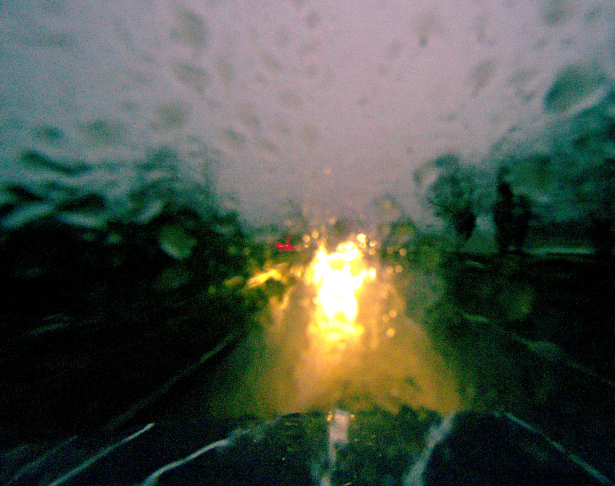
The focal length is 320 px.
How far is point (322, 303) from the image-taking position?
923 cm

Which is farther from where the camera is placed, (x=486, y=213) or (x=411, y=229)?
(x=411, y=229)

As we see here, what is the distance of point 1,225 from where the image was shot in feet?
95.7

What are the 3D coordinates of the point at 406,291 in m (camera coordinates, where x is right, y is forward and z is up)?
(3.51, 10.96, -1.69)

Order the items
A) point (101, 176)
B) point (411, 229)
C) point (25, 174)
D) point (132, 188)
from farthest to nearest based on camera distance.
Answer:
1. point (411, 229)
2. point (132, 188)
3. point (101, 176)
4. point (25, 174)

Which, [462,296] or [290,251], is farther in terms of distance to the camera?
[290,251]

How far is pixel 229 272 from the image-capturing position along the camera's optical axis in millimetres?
24759

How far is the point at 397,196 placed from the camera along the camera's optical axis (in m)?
40.2

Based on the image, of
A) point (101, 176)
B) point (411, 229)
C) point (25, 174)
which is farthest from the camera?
point (411, 229)

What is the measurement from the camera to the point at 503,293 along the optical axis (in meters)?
11.9

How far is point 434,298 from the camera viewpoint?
8946mm

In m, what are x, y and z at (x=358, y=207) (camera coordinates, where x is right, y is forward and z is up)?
(8.95, 55.30, 6.07)

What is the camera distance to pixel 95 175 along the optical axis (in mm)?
28060

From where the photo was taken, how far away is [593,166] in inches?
403

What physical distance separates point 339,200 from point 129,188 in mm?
28237

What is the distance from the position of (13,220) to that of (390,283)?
32.4 m

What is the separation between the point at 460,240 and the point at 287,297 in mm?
33423

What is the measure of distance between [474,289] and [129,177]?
3214 centimetres

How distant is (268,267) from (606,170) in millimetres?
24722

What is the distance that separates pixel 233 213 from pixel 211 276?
28163 mm

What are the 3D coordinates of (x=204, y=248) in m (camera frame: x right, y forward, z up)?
(-7.78, 26.04, -0.47)

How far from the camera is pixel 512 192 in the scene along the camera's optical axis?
109 ft

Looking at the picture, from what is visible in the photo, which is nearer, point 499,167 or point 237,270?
point 237,270
